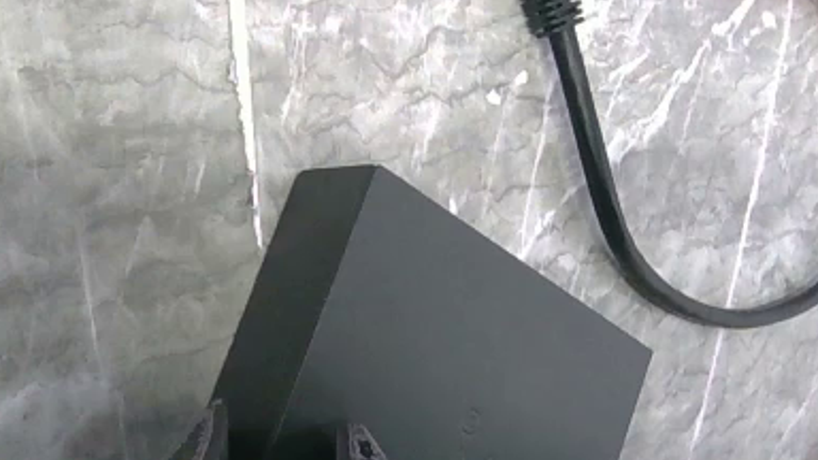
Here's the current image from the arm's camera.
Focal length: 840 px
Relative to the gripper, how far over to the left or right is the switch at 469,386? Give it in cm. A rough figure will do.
Right 3 centimetres
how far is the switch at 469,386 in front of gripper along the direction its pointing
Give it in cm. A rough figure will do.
2 centimetres
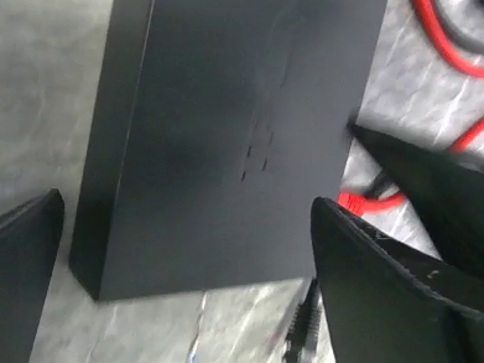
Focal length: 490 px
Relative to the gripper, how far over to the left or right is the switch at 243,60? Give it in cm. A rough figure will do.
Right 2 centimetres
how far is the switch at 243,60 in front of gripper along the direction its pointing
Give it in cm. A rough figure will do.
4 centimetres
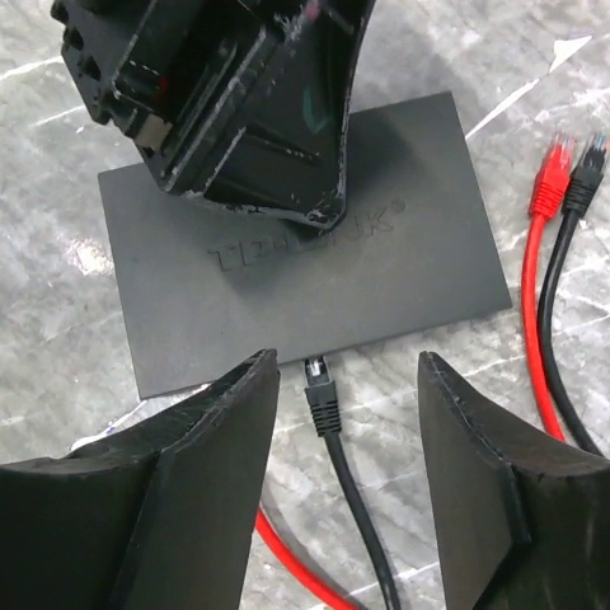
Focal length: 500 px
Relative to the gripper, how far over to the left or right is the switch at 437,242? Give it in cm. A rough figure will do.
Right 4 centimetres
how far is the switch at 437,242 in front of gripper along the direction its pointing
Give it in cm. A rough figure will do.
7 centimetres
